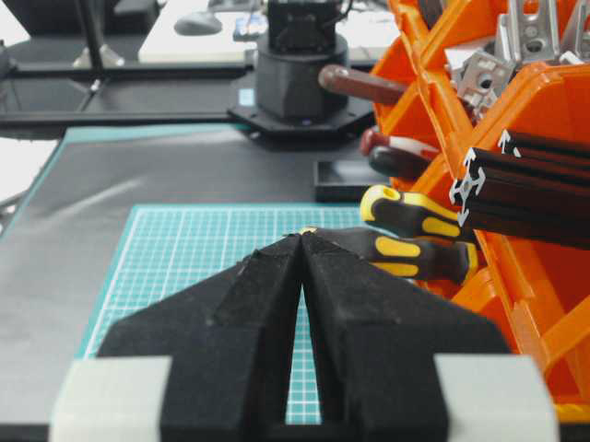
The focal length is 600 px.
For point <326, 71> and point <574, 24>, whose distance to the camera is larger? point <326, 71>
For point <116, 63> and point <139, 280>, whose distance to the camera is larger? point <116, 63>
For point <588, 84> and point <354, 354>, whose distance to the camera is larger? point <588, 84>
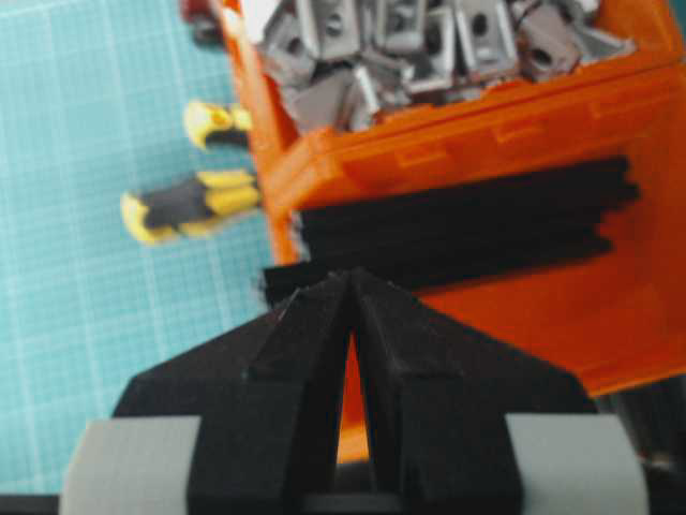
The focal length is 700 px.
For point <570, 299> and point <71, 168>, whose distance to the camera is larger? point <71, 168>
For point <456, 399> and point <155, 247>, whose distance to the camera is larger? point <155, 247>
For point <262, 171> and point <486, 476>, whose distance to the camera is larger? point <262, 171>
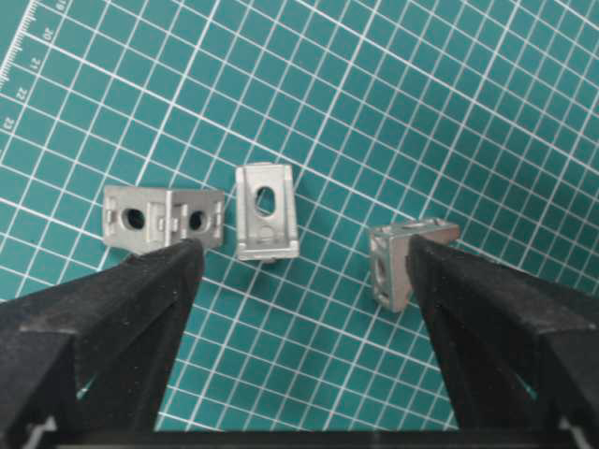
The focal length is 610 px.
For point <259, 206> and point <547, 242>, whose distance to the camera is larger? point <547, 242>
